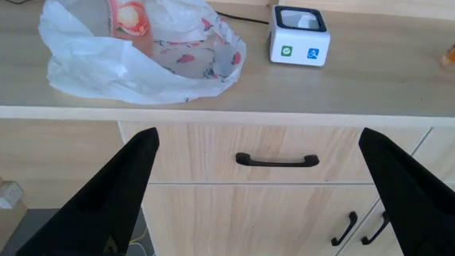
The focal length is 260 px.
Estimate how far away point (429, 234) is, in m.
0.084
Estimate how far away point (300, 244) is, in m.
0.633
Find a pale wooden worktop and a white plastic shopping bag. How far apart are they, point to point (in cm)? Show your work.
Pale wooden worktop: at (369, 86), depth ≈ 44.1 cm
White plastic shopping bag: at (107, 66), depth ≈ 28.1 cm
Difference in the image plane ≈ 36.0 cm
Depth difference = 44.1 − 28.1 = 16.0 cm
Straight-line distance = √(difference in the image plane² + depth difference²) = √(36.0² + 16.0²) = 39.4 cm
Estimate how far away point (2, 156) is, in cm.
98.2
